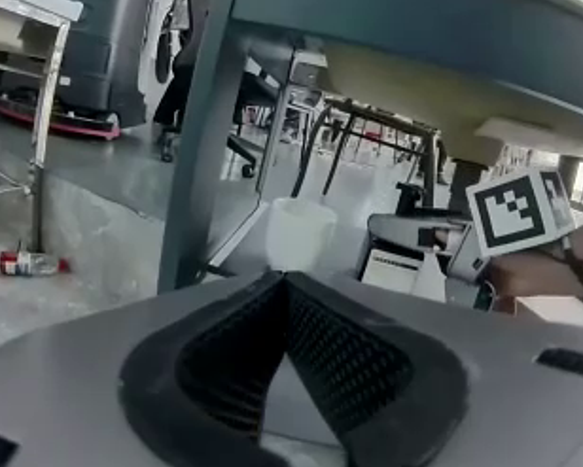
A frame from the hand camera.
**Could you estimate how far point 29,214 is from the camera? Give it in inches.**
28.0 inches

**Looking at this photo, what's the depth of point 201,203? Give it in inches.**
9.8 inches

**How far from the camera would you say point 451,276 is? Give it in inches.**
10.9 inches

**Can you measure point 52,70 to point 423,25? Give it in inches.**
35.5 inches

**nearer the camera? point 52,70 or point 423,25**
point 423,25

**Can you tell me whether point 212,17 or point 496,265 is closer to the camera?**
point 212,17

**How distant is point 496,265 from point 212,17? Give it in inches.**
12.9 inches

